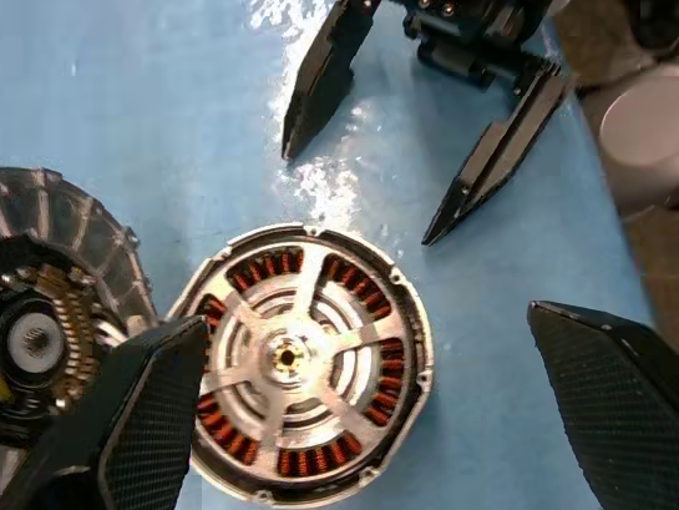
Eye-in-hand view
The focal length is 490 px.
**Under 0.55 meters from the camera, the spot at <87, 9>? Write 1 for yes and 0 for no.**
1

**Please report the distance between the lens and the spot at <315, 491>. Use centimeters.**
approx. 15.3 centimeters

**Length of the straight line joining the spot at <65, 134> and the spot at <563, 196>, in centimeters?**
approx. 23.7 centimeters

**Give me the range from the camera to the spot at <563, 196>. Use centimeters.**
approx. 20.4 centimeters

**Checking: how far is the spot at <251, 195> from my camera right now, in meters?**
approx. 0.221 meters

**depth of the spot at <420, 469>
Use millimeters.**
approx. 183 millimeters

